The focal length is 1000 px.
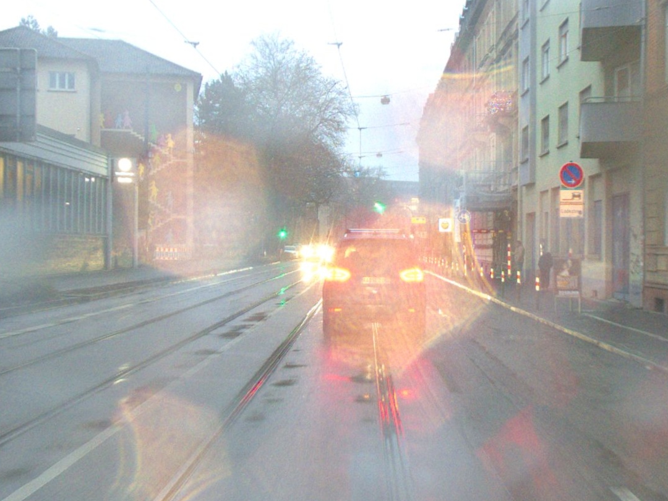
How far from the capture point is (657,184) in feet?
76.6

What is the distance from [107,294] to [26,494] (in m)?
25.9

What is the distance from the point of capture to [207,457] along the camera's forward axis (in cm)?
737

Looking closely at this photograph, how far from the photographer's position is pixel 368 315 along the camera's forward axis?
16.6 meters

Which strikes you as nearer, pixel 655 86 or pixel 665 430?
pixel 665 430

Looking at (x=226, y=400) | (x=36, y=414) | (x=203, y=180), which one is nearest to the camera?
(x=36, y=414)

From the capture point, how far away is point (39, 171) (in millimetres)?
40588

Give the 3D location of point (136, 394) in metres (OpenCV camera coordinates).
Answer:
(-2.03, 1.41, 10.43)

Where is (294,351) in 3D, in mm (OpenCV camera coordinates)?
(-646, 1595, 16590)

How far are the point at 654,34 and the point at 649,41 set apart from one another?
1.75ft

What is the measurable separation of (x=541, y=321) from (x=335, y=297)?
886 cm

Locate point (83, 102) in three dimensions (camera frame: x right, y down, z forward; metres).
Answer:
(-17.91, -10.05, 72.44)

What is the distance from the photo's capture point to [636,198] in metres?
25.1

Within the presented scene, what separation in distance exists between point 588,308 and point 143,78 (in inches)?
2338

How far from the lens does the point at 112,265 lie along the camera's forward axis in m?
51.9

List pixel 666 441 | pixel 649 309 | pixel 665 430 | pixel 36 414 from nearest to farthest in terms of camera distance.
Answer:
pixel 666 441 → pixel 665 430 → pixel 36 414 → pixel 649 309

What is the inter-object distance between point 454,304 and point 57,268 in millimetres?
29903

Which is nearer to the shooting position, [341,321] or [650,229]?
[341,321]

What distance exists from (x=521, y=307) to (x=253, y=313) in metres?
9.40

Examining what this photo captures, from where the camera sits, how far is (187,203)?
78912mm

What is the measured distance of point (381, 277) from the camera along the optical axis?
16.7m

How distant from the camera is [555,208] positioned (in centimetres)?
2393

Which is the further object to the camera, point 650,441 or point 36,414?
point 36,414
